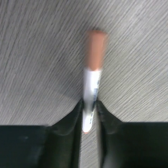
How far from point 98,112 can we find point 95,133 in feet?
0.315

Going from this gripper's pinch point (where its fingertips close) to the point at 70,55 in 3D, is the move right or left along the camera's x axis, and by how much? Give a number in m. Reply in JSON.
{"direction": "left", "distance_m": 0.018}

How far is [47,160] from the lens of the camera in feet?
0.107

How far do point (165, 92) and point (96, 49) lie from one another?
96 millimetres

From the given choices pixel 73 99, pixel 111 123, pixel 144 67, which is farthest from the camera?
pixel 73 99

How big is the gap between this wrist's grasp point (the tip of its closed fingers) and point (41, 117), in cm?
6.4

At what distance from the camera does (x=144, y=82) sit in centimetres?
13.6

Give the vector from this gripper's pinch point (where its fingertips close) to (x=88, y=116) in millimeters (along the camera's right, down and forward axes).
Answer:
(-1, 18, 8)

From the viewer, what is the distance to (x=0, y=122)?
6.71 inches

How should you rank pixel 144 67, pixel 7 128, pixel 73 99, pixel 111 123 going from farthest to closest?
pixel 73 99 > pixel 144 67 > pixel 111 123 > pixel 7 128

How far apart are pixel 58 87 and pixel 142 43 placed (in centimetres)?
8.7

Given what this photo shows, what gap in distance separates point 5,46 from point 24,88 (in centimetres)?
4.4

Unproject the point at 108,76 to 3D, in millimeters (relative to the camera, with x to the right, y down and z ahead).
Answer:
(24, -7, 131)

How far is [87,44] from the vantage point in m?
0.112

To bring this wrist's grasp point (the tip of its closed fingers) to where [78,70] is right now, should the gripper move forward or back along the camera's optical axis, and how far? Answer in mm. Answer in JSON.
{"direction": "back", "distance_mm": 22}

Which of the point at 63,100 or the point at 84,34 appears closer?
the point at 84,34

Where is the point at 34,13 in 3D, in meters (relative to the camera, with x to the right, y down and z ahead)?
(-0.034, -0.050, 0.098)

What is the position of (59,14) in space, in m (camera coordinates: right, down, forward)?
(-0.018, -0.049, 0.099)

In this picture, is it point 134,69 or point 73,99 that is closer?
point 134,69

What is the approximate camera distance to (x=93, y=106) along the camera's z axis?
0.492 ft

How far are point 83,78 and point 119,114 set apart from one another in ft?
0.230

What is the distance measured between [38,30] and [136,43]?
7.8 cm

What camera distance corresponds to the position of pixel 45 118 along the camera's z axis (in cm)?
16.8

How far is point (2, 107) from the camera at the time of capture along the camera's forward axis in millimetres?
155

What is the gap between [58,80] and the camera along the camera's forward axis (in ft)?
0.439

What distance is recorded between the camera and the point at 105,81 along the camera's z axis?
0.442 feet

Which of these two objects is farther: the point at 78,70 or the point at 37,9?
the point at 78,70
